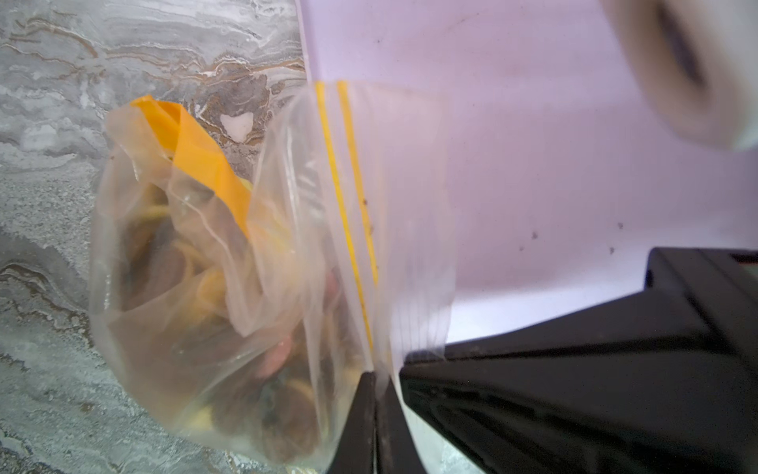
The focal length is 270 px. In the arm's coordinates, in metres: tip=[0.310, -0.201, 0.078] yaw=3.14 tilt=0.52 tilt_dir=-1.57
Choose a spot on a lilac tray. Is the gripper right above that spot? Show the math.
Lilac tray: pixel (554, 164)
Going straight down, the gripper lands at: (376, 328)
Gap right in the picture ≈ 0.107 m
Gap up in the picture ≈ 0.091 m
Picture right, in the arm's axes = (cos(yaw), sin(yaw)) = (cos(3.14), sin(3.14)) = (-1.000, 0.002)
Picture up, in the arm's axes = (-sin(yaw), cos(yaw)) = (-0.002, -1.000)
Move = gap right × picture right + gap up × picture up = 0.107 × (-1.000, 0.002) + 0.091 × (-0.002, -1.000) = (-0.107, -0.091) m
Target = tip + move = (0.310, -0.201) + (-0.107, -0.091) = (0.203, -0.292) m
Distance to move = √((-0.107)² + (-0.091)²) = 0.140 m
Lined up (within 0.02 m)? 0.140 ≥ 0.02, so no
